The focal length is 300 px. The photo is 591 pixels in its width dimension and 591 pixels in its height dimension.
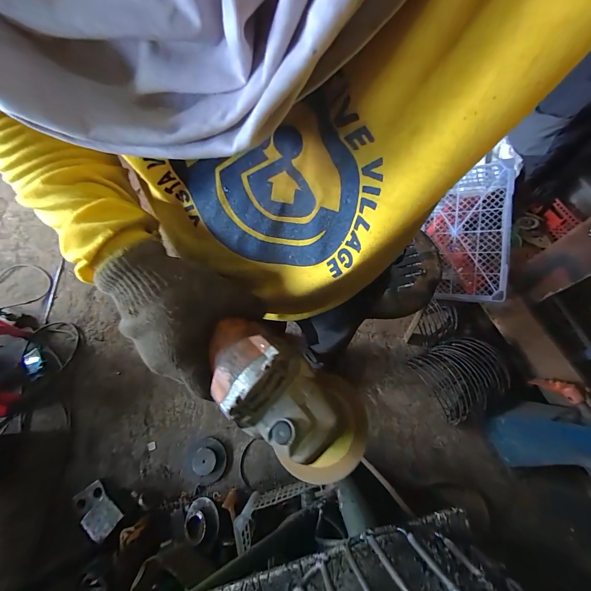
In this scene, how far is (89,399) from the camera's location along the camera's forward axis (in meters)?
1.11

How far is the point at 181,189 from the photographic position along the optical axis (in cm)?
24.6

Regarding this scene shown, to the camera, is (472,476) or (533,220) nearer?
(472,476)

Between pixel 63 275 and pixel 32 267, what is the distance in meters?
0.17

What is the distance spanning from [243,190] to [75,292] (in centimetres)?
146.8

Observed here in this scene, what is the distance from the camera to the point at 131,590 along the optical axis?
752 millimetres

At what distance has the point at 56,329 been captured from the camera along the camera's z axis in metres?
1.24

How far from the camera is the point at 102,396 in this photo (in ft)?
3.64

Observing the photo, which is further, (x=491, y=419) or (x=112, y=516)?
(x=491, y=419)

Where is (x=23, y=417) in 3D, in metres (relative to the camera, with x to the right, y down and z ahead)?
(-1.009, 0.451, 1.096)

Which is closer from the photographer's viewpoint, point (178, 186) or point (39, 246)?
point (178, 186)

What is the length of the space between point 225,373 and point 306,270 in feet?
0.34

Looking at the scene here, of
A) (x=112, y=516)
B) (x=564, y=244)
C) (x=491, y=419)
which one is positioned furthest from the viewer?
(x=491, y=419)

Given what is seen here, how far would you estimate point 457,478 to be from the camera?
1006 millimetres

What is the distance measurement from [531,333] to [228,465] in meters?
1.10

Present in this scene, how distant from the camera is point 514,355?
1060 mm

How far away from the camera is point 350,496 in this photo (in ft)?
1.66

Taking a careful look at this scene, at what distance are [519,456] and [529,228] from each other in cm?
82.7

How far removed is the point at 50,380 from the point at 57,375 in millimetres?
26

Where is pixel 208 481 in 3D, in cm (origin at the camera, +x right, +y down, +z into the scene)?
(-29.9, 64.1, 102.0)

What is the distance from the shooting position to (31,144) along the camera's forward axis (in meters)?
0.23

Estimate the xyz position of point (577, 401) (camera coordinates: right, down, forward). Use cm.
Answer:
(72.6, 27.2, 76.2)

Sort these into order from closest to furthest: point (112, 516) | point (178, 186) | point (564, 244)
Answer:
point (178, 186), point (564, 244), point (112, 516)
